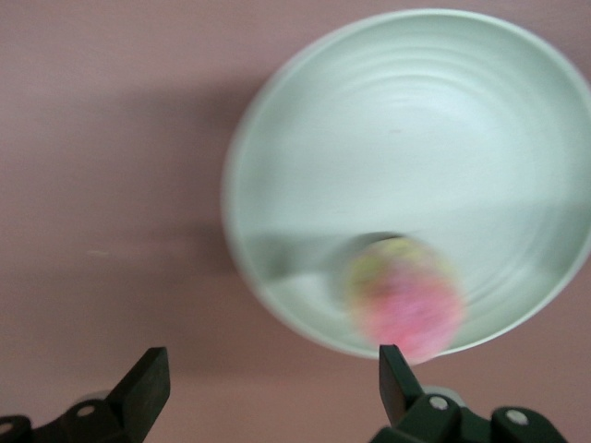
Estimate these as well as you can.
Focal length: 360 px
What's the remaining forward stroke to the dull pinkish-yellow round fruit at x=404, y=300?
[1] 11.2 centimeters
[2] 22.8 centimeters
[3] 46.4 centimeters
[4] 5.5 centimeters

[4] 5.5 centimeters

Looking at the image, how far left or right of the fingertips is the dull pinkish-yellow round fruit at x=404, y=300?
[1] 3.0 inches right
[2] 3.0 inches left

[1] 3.0 inches right

